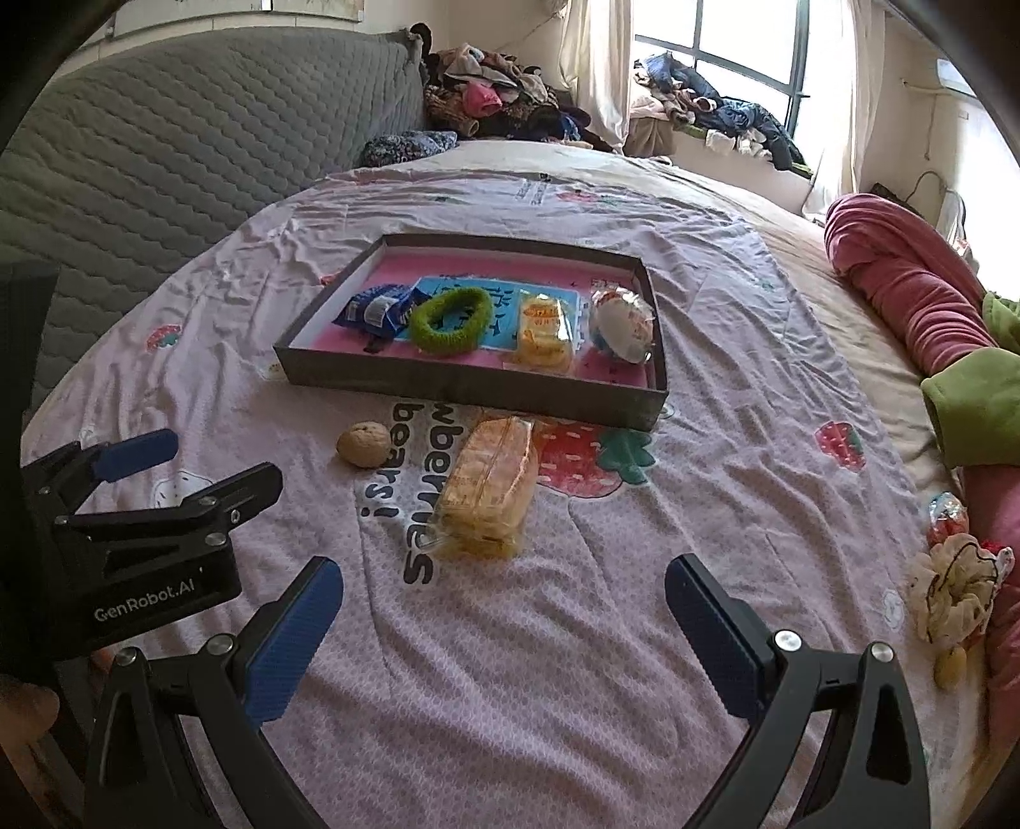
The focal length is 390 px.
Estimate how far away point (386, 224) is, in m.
0.475
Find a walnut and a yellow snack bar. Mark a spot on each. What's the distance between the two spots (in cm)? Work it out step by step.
Walnut: at (366, 444), depth ≈ 22.9 cm
Yellow snack bar: at (483, 505), depth ≈ 18.6 cm
Difference in the image plane ≈ 8.0 cm
Depth difference = 22.9 − 18.6 = 4.3 cm
Total distance = √(difference in the image plane² + depth difference²) = √(8.0² + 4.3²) = 9.1 cm
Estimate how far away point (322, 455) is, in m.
0.239
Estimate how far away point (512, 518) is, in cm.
18.9
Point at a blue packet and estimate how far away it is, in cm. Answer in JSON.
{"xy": [380, 312], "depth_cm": 30.1}
